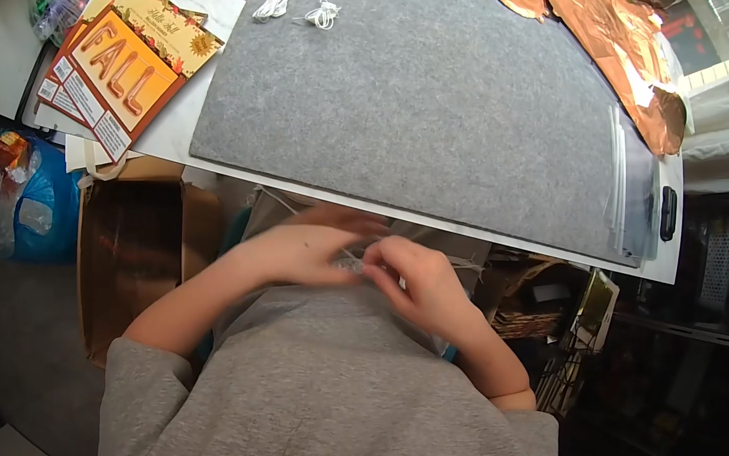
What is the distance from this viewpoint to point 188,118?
0.260 meters

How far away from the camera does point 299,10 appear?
269 mm

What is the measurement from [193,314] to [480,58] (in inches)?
17.34

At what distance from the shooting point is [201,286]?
0.313 meters

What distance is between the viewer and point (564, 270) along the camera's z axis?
70.6 centimetres

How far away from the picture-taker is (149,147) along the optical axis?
256 millimetres

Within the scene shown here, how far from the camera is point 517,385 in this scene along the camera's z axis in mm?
358

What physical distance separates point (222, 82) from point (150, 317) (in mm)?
278

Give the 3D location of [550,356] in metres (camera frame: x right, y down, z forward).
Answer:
(0.501, 0.355, 0.690)

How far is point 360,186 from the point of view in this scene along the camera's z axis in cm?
28.7

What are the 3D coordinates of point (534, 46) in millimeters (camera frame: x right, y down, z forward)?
(236, -239, 331)

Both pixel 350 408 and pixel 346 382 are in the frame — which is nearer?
pixel 350 408

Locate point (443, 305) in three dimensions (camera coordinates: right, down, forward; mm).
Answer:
(80, 79, 307)

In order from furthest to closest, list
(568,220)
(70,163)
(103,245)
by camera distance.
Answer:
(103,245) → (70,163) → (568,220)

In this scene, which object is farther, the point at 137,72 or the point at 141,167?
the point at 141,167

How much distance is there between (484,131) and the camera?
1.027ft

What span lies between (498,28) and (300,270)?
1.268 feet

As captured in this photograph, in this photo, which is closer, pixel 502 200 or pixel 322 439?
pixel 322 439

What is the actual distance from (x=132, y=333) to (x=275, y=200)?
0.291 metres

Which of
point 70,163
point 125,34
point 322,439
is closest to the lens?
point 322,439

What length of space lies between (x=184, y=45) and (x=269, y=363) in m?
0.321

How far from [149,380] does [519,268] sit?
0.755 meters

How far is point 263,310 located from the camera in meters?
0.392
